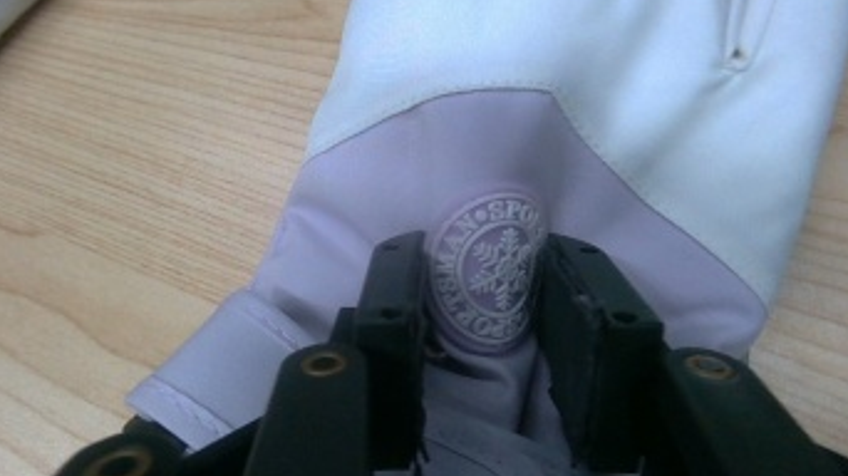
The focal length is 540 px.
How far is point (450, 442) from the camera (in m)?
0.086
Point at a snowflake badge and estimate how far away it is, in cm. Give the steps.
Pixel: (489, 286)
Opposite edges: (484, 197), (484, 353)
Size in pixels = 353 - 197 = 156 px
True size: about 2.7 cm
Depth = focal length * true size / size in pixels = 540 * 2.7 / 156 = 9.3 cm
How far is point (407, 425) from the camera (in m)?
0.073
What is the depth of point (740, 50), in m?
0.100
